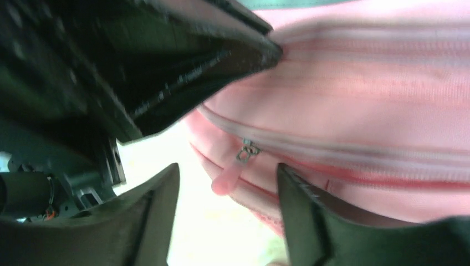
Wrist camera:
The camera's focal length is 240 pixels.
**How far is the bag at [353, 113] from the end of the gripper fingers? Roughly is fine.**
8 centimeters

